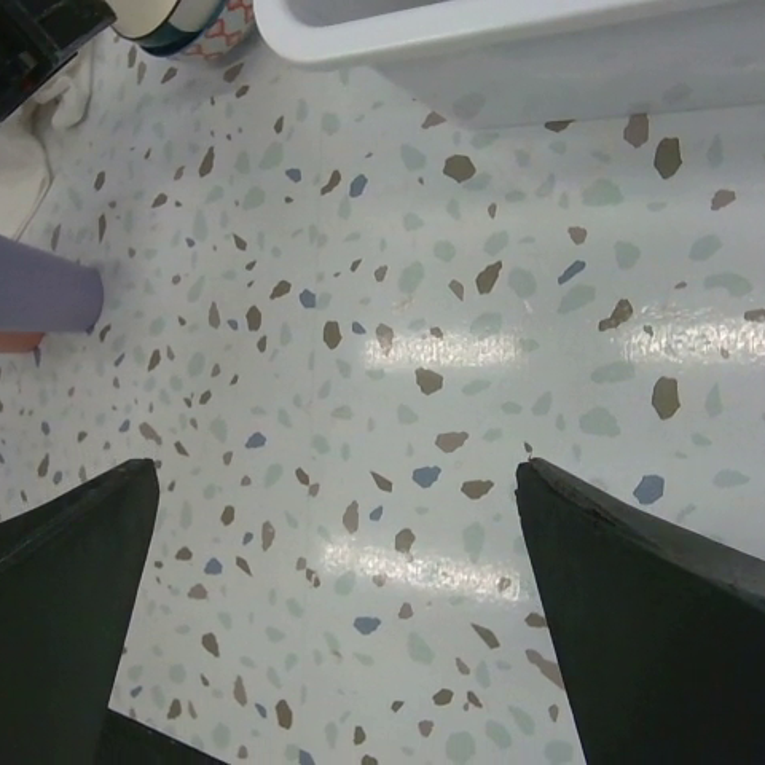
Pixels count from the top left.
Would the part of the bin at pixel [534, 56] be in the half of this photo touching the neighbouring image if the neighbour went on the right?
A. no
B. yes
Answer:
B. yes
If the camera pans left, does the purple cup at pixel [0, 279] leave the frame earlier or later than whatever is at the centre right now?
A. earlier
B. later
Answer:
B. later
